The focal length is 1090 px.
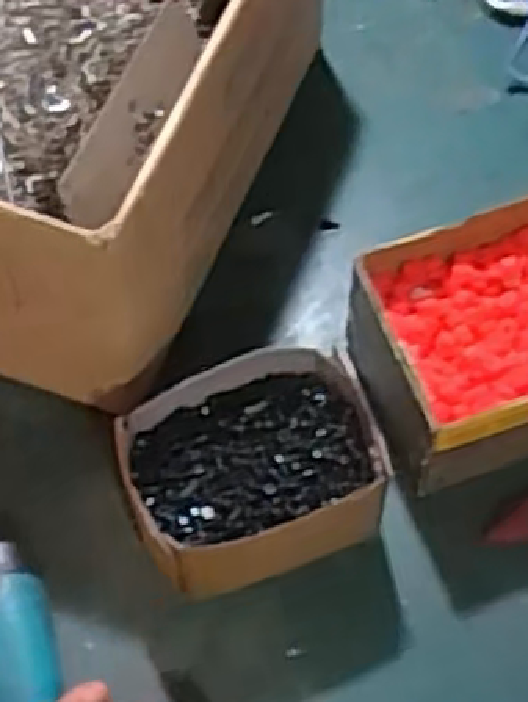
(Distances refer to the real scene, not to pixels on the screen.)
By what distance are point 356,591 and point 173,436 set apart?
14.9cm

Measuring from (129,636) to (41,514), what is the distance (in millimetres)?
103

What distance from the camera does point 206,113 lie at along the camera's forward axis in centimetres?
63.4

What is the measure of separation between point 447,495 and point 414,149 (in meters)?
0.306

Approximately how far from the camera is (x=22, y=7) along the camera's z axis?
78.9 cm

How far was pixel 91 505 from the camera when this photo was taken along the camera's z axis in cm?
70.8

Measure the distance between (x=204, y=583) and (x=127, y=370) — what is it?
0.460 ft

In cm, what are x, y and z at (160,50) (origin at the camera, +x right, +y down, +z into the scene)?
(-6.5, -18.8, 70.8)

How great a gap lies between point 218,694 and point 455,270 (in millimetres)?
305

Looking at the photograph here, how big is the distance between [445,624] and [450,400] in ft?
0.455

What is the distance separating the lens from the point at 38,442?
73.6cm

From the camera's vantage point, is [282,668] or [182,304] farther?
[182,304]

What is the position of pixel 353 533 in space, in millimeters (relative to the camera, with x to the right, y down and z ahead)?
(56, 115, 680)

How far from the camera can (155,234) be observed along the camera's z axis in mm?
611

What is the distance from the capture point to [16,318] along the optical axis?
0.661 m

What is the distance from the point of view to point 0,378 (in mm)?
751

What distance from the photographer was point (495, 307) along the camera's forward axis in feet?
2.312

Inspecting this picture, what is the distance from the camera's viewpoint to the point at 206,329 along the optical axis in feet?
2.715

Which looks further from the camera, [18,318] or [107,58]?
[107,58]

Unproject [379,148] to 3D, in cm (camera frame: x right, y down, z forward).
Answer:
(9.2, -15.9, 87.2)
